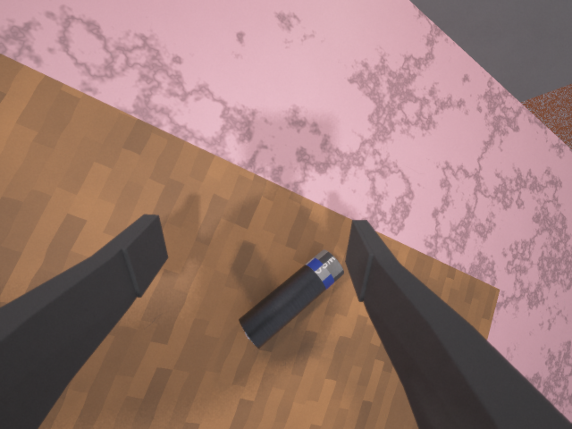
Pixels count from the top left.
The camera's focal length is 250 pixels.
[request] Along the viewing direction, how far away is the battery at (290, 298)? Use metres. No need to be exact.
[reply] 0.15 metres or so.
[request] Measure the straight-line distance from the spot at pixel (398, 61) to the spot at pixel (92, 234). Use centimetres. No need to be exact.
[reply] They're about 25 centimetres apart.
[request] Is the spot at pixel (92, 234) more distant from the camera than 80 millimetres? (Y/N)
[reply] Y
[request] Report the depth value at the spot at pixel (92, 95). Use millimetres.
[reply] About 137 millimetres from the camera.
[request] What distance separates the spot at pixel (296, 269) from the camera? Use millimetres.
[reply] Maybe 173 millimetres.
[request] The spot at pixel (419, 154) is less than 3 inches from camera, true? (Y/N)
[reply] N
